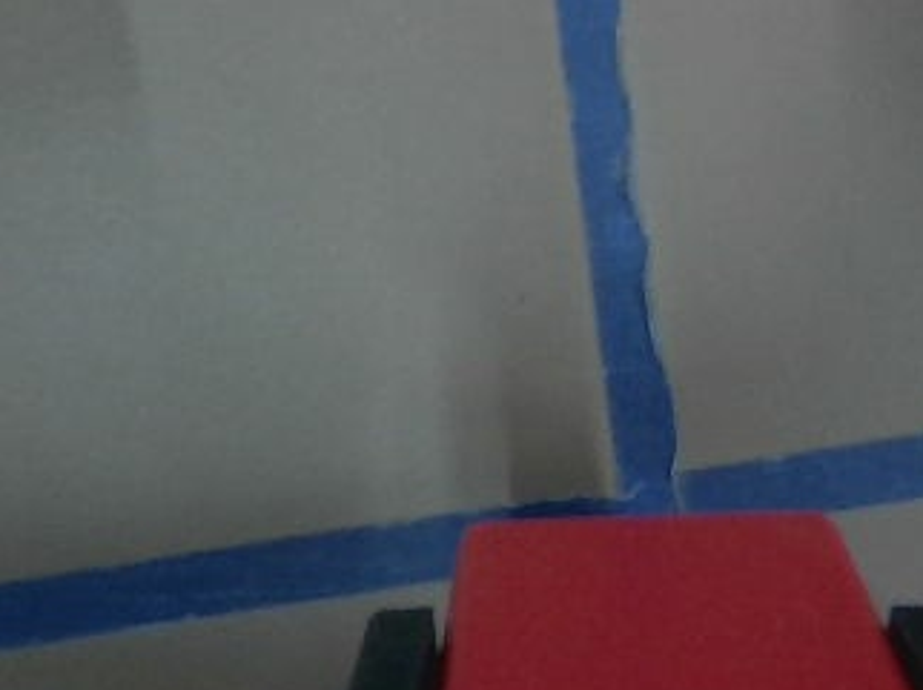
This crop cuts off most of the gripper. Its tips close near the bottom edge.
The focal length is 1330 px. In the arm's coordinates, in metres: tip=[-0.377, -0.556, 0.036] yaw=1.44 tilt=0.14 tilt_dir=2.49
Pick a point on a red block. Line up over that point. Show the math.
Red block: pixel (669, 685)
Spot straight below the gripper: (658, 682)
Offset right in the image ≈ -0.002 m
Offset up in the image ≈ 0.008 m
Image right, in the arm's axes = (cos(yaw), sin(yaw)) = (cos(1.44), sin(1.44)) = (0.130, 0.991)
Image up, in the arm's axes = (-sin(yaw), cos(yaw)) = (-0.991, 0.130)
Move = offset right × image right + offset up × image up = -0.002 × (0.130, 0.991) + 0.008 × (-0.991, 0.130) = (-0.008, -0.001) m
Goal = tip + move = (-0.377, -0.556) + (-0.008, -0.001) = (-0.385, -0.557) m
Distance to move = √((-0.008)² + (-0.001)²) = 0.008 m
Lined up before moving (within 0.02 m)? 0.008 < 0.02, so yes
